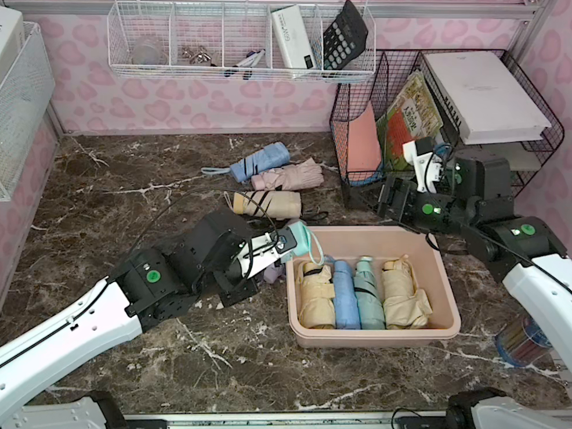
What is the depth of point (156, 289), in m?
0.483
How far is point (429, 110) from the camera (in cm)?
98.2
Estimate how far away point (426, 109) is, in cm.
99.6
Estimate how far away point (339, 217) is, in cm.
105.1
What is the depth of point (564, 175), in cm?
94.4
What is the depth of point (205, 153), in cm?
118.9
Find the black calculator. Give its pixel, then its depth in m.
(343, 39), 0.934 m
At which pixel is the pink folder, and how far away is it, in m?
(366, 148), 1.143 m
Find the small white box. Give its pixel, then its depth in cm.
(292, 29), 92.9 cm
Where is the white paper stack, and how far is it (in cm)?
(487, 103), 95.2 cm
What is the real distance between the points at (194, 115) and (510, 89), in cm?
78.8
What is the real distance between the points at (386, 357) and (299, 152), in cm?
54.7
